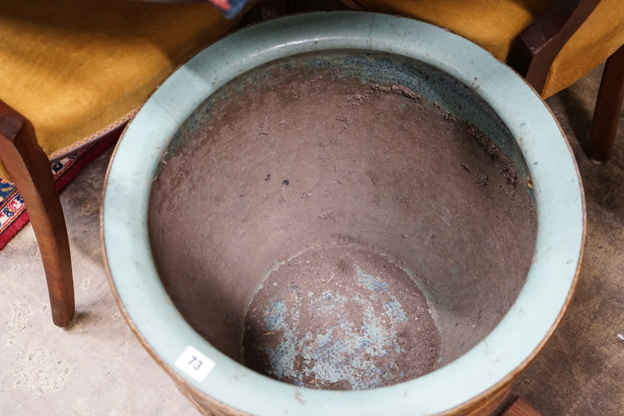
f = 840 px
- the white auction label depth: 83.9 centimeters
- camera-nearest of the spot at (386,236) and the spot at (60,141): the spot at (60,141)
- Euclidean the spot at (271,95)–the white auction label seen at (195,363): 37.3 centimeters
- estimated depth of the spot at (218,230): 111.0 centimeters
